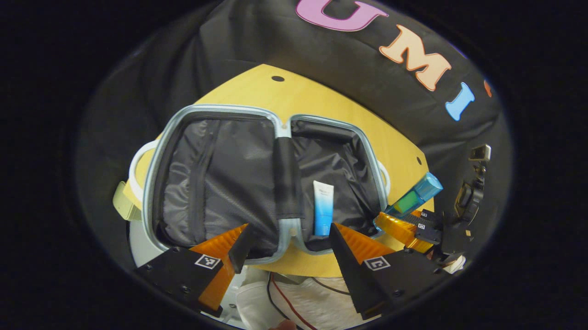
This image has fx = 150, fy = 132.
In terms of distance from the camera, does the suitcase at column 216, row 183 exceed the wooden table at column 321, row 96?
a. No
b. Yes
a
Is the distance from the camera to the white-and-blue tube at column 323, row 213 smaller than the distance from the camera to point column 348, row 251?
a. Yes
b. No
b
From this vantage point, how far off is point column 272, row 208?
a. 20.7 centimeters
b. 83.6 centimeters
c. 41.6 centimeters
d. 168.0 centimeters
a
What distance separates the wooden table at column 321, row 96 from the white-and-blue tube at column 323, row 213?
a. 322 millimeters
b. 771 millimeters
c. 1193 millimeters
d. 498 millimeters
d
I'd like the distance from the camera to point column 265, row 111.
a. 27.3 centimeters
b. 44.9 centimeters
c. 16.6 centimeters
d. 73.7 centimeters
a
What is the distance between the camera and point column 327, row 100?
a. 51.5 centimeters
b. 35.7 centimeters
a
